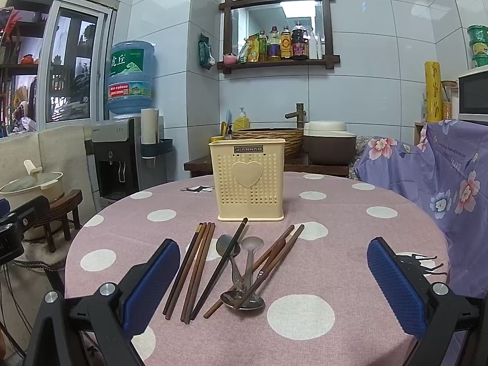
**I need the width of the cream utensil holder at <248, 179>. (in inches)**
It measures about 5.2 inches.

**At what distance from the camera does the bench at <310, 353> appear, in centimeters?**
Its depth is about 16.3 centimeters.

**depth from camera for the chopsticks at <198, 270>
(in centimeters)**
Somewhere near 28.7 centimeters.

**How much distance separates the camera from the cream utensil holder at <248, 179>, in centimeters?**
It's 43.8 centimeters away.

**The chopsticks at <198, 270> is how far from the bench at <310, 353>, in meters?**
That's roughly 0.187 meters.

